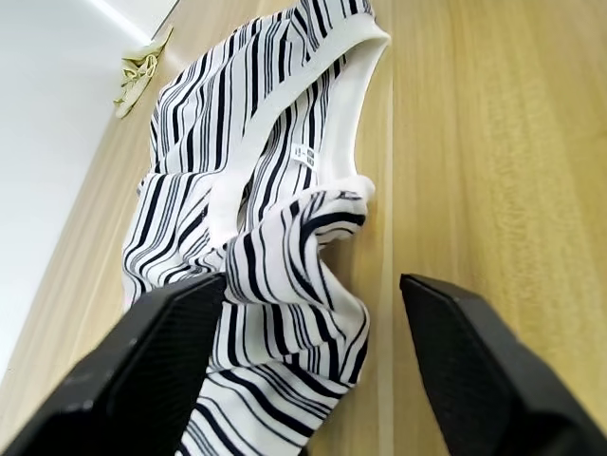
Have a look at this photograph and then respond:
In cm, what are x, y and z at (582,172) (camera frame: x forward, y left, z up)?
(9.2, -8.8, 2.5)

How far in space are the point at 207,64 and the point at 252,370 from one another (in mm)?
258

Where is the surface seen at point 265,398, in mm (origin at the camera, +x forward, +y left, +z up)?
(129, 20, -67)

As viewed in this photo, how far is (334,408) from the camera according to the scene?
0.378 feet

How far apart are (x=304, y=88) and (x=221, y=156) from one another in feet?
0.26

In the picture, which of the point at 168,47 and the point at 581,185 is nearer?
the point at 581,185

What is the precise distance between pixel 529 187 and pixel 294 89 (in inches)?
5.81

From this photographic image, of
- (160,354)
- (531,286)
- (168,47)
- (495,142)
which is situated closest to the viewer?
(160,354)

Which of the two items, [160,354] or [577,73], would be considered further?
[577,73]

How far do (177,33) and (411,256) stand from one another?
725mm

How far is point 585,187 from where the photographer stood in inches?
3.55

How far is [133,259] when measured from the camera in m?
0.24

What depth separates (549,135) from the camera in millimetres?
101

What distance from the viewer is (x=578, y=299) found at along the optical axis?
0.270ft

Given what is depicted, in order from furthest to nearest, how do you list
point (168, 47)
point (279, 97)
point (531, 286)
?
point (168, 47) > point (279, 97) > point (531, 286)

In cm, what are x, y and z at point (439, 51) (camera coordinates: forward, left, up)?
(14.5, -6.6, 9.9)

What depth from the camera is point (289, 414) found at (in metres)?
0.12

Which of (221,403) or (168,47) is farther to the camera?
(168,47)

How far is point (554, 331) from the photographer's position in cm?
8.4

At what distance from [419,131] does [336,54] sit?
3.16 inches

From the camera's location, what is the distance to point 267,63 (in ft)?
0.67

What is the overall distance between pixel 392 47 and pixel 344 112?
0.150 ft

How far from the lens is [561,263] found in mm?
88
